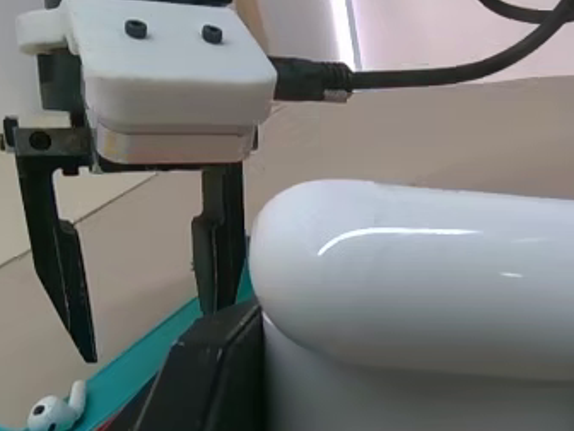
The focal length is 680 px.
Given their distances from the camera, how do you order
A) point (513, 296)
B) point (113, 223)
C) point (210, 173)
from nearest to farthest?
point (513, 296) < point (210, 173) < point (113, 223)

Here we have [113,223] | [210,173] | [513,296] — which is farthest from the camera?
[113,223]

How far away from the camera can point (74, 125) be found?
230 millimetres

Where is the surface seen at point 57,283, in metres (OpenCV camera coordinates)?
(-0.086, 0.026, 0.262)

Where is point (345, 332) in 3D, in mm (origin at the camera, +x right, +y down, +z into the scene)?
(7, 13, 74)

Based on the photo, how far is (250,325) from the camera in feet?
0.27

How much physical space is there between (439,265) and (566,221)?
1.6 centimetres

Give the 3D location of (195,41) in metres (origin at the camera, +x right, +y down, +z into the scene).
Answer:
(-0.023, -0.045, 0.184)

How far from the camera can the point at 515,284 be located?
0.07 metres

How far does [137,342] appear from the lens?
0.31 metres

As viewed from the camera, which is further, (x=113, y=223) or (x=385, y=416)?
(x=113, y=223)

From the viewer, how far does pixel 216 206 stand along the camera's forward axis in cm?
25.7

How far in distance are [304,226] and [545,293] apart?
0.03m

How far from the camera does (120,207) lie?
520 mm

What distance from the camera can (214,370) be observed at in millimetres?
73

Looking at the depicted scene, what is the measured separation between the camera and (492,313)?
0.07 metres

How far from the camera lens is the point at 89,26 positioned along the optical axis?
17.8 centimetres

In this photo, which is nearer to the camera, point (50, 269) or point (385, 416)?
point (385, 416)

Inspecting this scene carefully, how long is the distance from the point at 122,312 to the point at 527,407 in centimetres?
29.4

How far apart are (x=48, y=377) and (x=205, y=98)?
0.19 meters

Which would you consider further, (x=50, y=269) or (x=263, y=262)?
(x=50, y=269)

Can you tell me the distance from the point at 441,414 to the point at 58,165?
0.19m

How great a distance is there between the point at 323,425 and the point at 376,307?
2.1cm
